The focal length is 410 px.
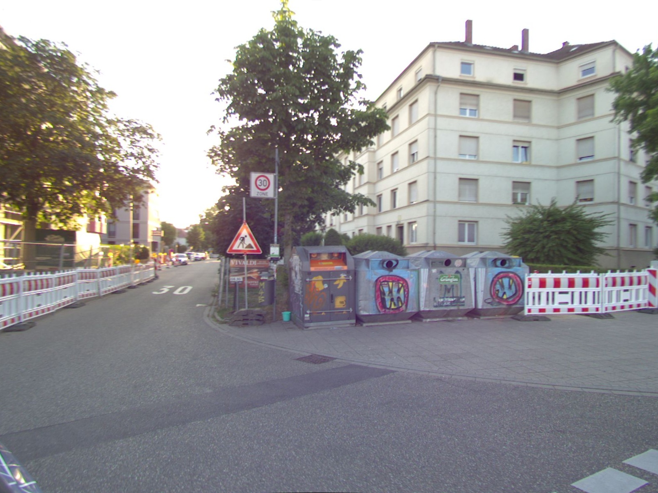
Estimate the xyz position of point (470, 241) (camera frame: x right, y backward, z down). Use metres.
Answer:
(10.22, -29.95, -0.33)

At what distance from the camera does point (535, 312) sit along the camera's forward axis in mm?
10105

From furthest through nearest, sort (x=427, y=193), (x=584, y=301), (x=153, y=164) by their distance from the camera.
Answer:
(x=427, y=193)
(x=153, y=164)
(x=584, y=301)

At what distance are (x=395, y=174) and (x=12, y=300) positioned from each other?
29.3 metres

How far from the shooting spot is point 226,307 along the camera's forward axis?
12.9 metres

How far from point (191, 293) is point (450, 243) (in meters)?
18.4

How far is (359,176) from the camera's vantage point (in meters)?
12.6

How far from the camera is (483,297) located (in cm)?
991

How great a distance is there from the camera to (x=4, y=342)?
25.1ft

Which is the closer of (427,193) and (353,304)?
(353,304)

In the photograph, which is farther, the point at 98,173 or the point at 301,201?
the point at 98,173

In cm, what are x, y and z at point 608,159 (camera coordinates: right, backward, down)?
(1927, -2868, -582)

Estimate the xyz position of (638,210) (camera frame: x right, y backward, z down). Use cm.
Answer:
(2276, -3068, -257)

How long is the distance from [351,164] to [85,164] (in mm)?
12313

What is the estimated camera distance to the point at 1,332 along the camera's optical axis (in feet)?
26.4

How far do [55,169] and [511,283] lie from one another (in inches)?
701

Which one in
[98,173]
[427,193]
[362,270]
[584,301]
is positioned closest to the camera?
[362,270]

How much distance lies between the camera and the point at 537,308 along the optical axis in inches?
398

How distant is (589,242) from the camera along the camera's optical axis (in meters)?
17.1

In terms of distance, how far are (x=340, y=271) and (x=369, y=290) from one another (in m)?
0.76

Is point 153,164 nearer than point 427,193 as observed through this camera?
Yes

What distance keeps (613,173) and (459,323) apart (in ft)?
84.3

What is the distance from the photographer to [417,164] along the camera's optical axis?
30.4 metres
